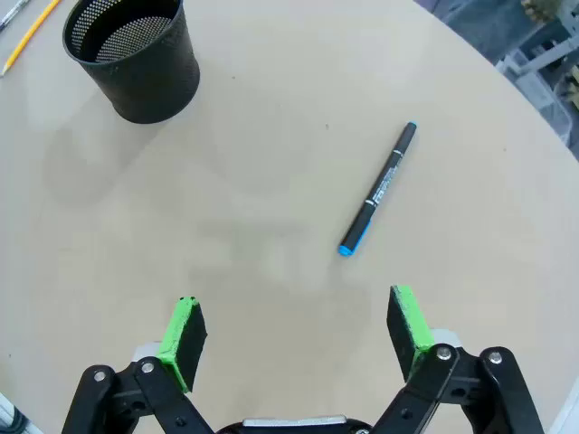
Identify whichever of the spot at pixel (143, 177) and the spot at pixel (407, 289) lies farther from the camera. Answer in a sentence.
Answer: The farther one is the spot at pixel (143, 177).
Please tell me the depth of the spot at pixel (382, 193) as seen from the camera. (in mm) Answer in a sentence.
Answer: I'd estimate 254 mm.
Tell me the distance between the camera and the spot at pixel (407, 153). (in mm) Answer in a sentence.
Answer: It's 269 mm away.
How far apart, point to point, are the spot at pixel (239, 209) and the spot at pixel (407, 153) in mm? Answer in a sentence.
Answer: It's about 151 mm.
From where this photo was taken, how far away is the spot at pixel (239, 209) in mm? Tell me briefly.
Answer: 245 mm.
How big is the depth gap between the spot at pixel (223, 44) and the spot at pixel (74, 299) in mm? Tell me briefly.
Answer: by 37 mm
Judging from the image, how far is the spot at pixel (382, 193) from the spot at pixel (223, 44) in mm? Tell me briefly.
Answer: Looks like 188 mm.
